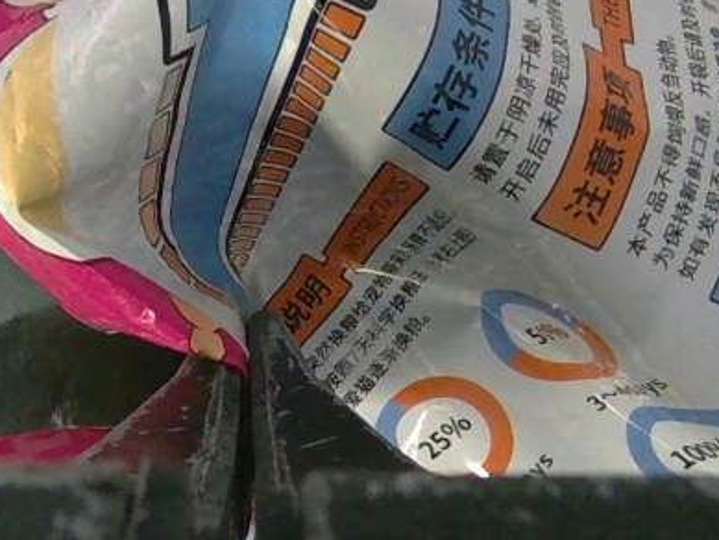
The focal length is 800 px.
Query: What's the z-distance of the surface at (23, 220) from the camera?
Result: 0.106 metres
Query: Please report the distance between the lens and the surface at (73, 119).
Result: 0.103 metres
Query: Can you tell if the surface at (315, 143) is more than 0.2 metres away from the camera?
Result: no
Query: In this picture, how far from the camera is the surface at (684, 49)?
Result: 0.130 metres
